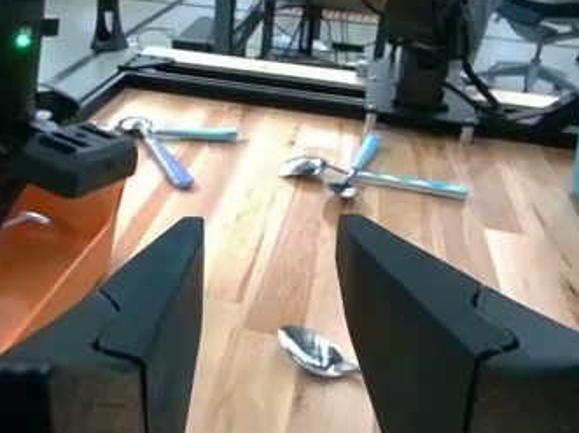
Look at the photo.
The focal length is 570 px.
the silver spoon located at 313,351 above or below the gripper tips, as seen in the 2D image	below
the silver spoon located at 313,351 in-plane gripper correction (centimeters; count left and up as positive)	[-4.1, -17.3]
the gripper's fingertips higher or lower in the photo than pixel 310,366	higher
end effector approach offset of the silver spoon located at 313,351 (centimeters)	17.5
